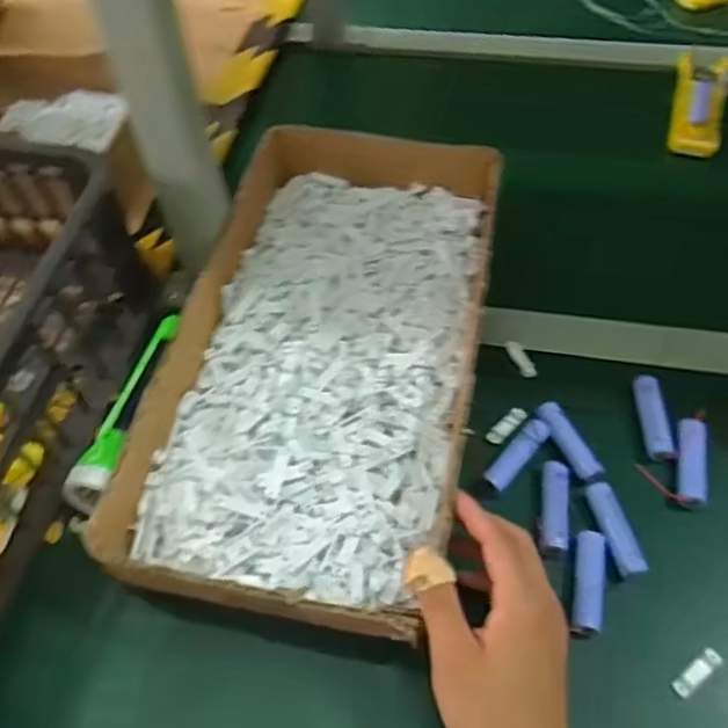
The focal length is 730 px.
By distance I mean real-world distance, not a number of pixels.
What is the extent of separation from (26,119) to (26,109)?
0.68 inches

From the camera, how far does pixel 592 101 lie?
87.7cm

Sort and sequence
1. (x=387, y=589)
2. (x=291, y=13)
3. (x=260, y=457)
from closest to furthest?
(x=387, y=589), (x=260, y=457), (x=291, y=13)

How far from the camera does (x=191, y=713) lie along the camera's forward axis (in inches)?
18.51

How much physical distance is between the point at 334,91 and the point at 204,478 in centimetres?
66.1

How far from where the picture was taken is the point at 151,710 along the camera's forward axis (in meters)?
0.47

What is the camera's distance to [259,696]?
18.53 inches

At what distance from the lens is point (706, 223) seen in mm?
750

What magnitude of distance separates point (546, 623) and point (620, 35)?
0.78 meters

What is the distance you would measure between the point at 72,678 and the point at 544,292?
67.2 centimetres

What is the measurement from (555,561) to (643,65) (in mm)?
624

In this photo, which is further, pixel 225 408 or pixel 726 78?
pixel 726 78

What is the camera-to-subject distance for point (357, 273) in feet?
2.06

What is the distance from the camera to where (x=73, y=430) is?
55.0cm

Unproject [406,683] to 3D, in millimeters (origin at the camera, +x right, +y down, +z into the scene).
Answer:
(26, 199, 452)

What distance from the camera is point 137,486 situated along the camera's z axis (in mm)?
488

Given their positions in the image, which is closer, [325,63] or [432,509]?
[432,509]

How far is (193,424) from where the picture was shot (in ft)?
1.74

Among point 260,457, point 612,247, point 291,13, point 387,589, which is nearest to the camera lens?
point 387,589

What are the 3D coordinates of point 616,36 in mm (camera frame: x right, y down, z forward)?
(313, -406, 902)

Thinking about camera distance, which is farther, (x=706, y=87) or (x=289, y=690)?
(x=706, y=87)

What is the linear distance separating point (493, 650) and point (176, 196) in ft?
1.25

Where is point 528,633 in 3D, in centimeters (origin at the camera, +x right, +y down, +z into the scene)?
(8.7, 14.3, 38.5)
